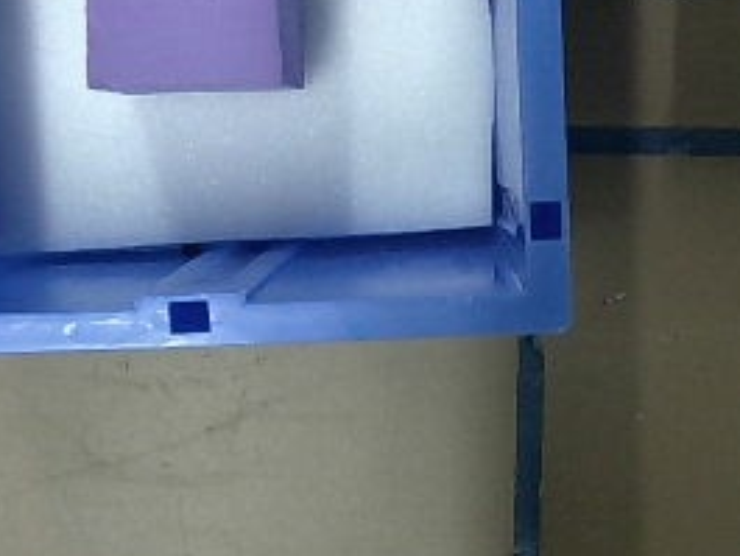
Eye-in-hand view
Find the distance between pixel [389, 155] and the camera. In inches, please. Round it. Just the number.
18

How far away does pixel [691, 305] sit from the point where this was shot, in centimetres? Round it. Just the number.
48

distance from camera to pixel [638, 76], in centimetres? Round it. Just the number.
47

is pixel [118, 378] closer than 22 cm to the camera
no

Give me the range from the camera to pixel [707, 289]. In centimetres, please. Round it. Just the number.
48

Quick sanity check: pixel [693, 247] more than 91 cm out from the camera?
no

